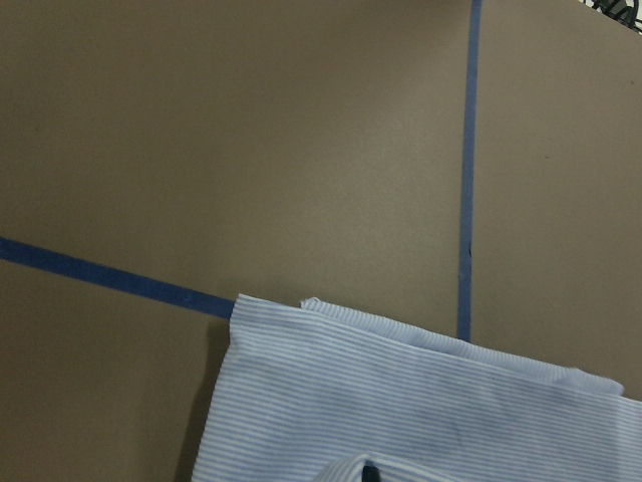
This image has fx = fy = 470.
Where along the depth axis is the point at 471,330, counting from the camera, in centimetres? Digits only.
28.9
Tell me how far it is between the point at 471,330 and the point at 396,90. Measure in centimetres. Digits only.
17.9
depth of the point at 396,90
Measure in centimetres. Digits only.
34.3
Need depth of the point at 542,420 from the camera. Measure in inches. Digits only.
10.7
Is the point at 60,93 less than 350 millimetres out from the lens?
Yep
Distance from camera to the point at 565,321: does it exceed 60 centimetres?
Nope
